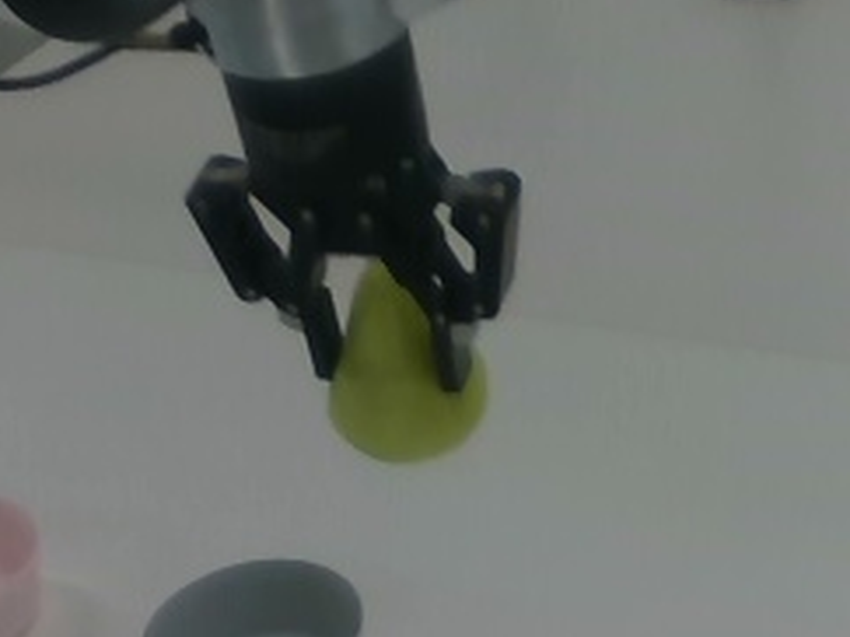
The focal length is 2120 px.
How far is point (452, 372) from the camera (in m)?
0.904
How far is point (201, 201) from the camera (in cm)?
87.5
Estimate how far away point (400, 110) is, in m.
0.814
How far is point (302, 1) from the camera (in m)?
0.757
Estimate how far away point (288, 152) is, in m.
0.810
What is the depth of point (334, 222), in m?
0.863
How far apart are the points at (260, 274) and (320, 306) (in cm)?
3.0
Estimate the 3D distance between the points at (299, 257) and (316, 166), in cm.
7.1
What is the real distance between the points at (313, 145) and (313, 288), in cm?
11.4
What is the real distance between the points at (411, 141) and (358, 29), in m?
0.065
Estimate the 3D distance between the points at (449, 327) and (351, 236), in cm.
5.9
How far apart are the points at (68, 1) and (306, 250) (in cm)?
21.4
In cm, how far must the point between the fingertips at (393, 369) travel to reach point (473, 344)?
4.2
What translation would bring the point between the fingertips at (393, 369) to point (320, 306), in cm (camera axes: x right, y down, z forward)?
-3.1, -2.7, -1.4
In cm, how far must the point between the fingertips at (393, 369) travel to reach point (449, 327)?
4.8
